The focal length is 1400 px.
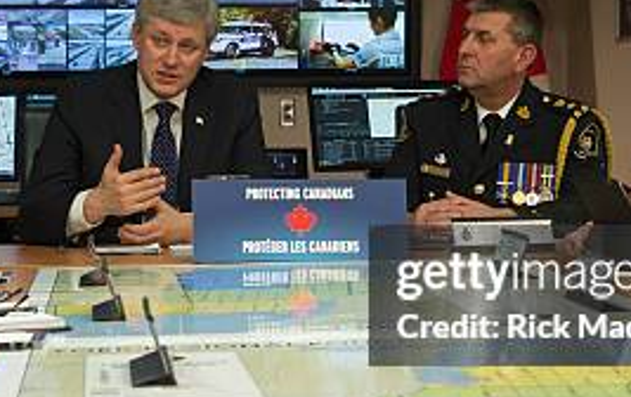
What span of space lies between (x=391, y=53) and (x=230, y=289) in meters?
3.81

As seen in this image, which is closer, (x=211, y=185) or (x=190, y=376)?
(x=190, y=376)

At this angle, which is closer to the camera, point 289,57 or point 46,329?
point 46,329

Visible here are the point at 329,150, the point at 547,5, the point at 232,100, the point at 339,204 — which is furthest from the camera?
the point at 547,5

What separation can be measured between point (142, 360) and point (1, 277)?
111 centimetres

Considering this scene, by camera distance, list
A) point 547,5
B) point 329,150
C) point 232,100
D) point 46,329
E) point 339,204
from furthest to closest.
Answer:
point 547,5 > point 329,150 > point 232,100 > point 339,204 > point 46,329

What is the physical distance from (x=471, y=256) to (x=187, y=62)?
7.09 ft

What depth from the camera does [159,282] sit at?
231 cm

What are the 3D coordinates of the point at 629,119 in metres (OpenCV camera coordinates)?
(1.27, -0.32, 5.77)

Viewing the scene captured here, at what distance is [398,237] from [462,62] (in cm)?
225

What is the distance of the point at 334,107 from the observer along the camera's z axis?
506cm

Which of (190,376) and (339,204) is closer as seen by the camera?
(190,376)

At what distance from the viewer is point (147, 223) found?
2979mm

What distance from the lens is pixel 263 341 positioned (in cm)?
163

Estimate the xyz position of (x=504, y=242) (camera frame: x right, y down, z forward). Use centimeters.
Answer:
(18, 4, 132)

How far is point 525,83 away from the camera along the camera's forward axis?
3.70 m

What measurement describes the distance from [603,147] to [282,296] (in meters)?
1.76

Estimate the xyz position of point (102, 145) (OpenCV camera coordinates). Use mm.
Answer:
(-506, -126, 3319)

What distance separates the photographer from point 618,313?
1.32m

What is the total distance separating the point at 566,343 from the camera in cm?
137

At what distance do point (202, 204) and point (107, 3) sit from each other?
3.30m

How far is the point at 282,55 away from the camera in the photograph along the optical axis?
5.83m

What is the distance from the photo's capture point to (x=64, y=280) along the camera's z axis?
7.85 ft
